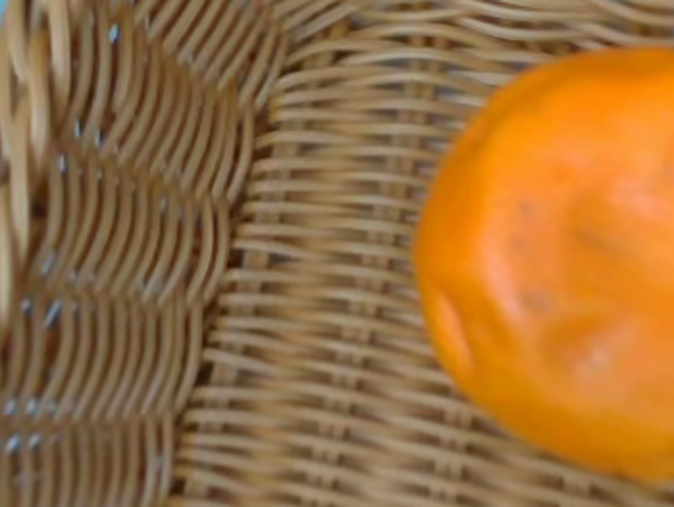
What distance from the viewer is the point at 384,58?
237 millimetres

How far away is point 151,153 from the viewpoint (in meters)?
0.21

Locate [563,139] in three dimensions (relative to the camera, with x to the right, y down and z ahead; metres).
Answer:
(0.035, -0.018, 0.180)

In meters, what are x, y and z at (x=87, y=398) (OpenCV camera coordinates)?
(-0.044, 0.025, 0.204)

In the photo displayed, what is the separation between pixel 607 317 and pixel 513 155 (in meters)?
0.03

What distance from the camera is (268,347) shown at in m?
0.23

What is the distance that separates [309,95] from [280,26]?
15 millimetres

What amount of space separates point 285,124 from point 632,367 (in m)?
0.10

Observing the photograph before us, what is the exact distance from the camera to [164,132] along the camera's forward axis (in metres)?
0.21

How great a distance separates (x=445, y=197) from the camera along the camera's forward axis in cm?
19.5

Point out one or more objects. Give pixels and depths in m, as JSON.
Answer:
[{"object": "orange fruit", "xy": [642, 263], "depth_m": 0.175}]

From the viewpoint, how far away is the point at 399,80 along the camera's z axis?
0.773 feet

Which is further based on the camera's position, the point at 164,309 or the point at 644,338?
the point at 164,309

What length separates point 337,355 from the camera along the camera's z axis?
234 mm

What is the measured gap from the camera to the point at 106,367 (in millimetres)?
208

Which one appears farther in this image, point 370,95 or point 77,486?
point 370,95

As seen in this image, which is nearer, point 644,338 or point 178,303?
point 644,338

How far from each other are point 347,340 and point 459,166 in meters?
0.05
